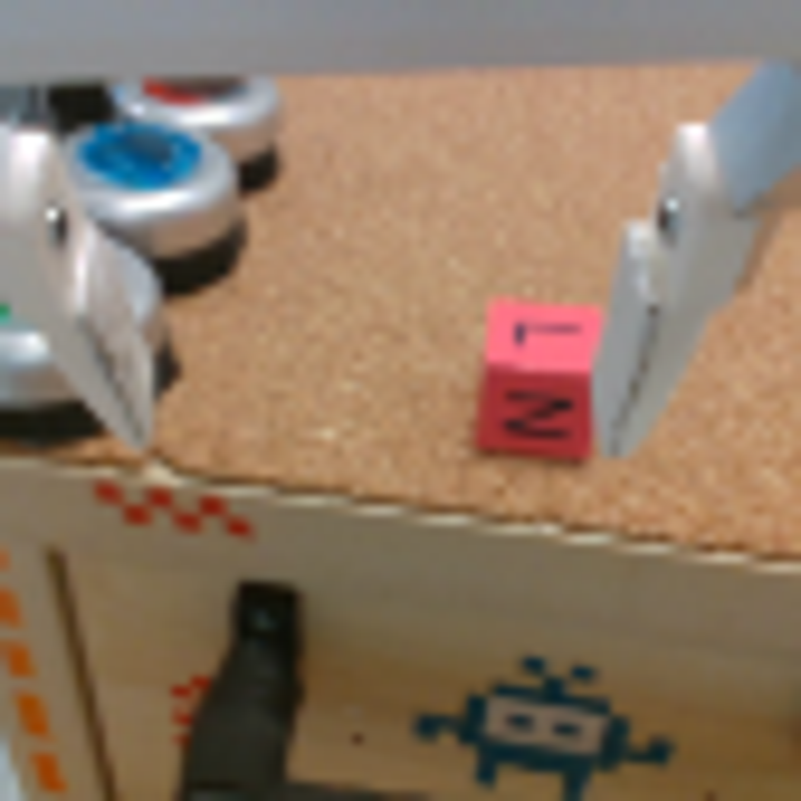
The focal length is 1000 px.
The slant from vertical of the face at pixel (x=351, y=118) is 90 deg.
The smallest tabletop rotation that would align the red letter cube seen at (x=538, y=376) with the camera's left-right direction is 85 deg.
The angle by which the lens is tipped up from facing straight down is 51 deg.
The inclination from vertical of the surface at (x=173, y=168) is 65 deg.
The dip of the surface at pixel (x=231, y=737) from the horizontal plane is 15 deg.
